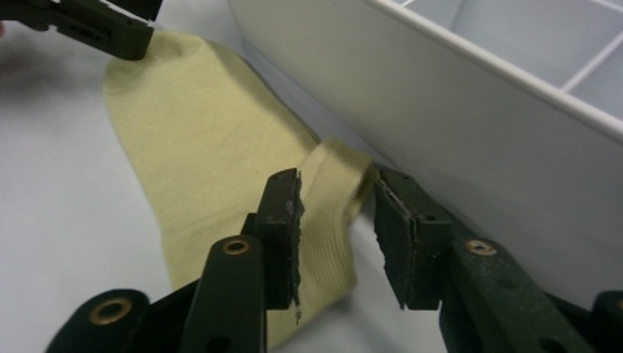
Question: Which one is farther, camera-wise: point (16, 196) or point (509, 290)?
Answer: point (16, 196)

Question: Camera-to-point (140, 136) range?
Answer: 16.4 cm

Question: Measure point (539, 91) to point (304, 318), straight line.
Answer: 9.5 cm

Question: Is it point (246, 169) or point (539, 91) that's farther from the camera?
Answer: point (246, 169)

Question: Work out how far point (501, 36) is from the camera's viewpoint.
Answer: 14.3 cm

Question: Depth of point (304, 318) from the viewer?
Answer: 11.2 cm

